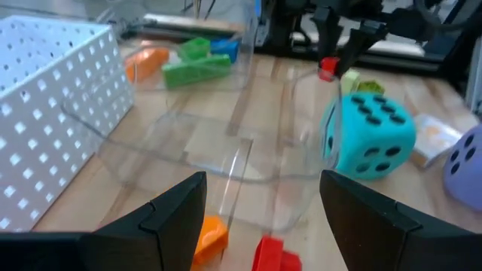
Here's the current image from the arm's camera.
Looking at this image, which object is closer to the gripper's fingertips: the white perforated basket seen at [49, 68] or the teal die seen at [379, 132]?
teal die
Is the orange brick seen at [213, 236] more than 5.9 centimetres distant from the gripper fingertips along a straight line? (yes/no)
Yes
